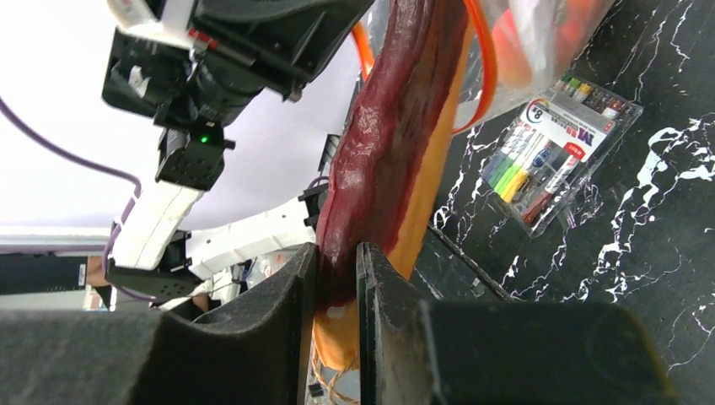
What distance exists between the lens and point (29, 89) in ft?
1.92

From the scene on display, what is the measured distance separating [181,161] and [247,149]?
0.42 metres

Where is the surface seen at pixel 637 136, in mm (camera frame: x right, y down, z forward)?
(241, -60, 312)

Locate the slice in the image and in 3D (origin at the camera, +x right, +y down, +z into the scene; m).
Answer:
[396, 126], at (0.015, -0.031, 0.141)

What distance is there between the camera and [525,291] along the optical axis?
1.298 feet

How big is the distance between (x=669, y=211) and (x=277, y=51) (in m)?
0.34

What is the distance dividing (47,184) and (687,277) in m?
0.91

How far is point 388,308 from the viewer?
7.7 centimetres

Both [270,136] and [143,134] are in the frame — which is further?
[270,136]

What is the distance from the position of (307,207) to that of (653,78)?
41.9 centimetres

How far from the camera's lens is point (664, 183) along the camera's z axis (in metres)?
0.29

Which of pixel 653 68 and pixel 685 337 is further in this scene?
pixel 653 68

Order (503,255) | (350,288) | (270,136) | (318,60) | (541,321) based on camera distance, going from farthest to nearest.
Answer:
1. (270,136)
2. (503,255)
3. (318,60)
4. (350,288)
5. (541,321)

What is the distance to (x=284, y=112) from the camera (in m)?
0.77

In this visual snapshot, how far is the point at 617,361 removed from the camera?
31 millimetres

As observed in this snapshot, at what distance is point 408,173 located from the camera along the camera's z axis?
0.15 m

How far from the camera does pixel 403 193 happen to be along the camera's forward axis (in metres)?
0.15

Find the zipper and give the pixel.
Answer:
(485, 76)

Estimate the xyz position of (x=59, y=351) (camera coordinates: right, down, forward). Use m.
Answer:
(-0.026, 0.012, 0.031)
